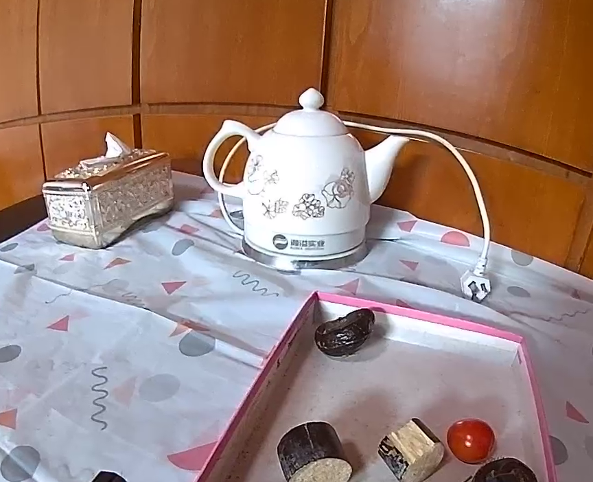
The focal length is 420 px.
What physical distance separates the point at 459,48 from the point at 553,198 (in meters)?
0.23

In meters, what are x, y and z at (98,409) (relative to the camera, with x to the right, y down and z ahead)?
(-0.141, 0.111, 0.255)

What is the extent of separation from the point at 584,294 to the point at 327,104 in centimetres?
43.8

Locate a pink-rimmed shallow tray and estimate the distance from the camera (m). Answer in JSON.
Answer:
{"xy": [241, 415], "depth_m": 0.224}

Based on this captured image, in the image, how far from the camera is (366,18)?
0.52 m

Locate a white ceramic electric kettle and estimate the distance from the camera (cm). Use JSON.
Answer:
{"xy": [306, 188], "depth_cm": 43.8}

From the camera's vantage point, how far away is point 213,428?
24.8 centimetres

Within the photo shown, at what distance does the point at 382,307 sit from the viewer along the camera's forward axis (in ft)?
1.13

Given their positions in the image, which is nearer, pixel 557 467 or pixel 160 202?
pixel 557 467

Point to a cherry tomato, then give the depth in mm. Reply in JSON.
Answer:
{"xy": [471, 440], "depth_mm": 216}

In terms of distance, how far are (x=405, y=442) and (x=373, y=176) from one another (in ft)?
1.07

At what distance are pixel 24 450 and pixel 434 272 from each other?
44.9cm

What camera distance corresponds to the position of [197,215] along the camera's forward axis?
2.014ft

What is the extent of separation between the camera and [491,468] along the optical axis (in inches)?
7.61

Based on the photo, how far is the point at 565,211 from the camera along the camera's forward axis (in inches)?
18.65

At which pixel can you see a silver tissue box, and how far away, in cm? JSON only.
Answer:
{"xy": [108, 198], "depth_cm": 52.0}

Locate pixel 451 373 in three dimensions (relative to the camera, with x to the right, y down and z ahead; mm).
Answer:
(123, 100, 305)

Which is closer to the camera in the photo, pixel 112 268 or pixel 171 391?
pixel 171 391

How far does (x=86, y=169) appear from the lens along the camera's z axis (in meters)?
0.53

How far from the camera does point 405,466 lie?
19.4cm

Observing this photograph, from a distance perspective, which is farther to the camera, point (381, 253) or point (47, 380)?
point (381, 253)
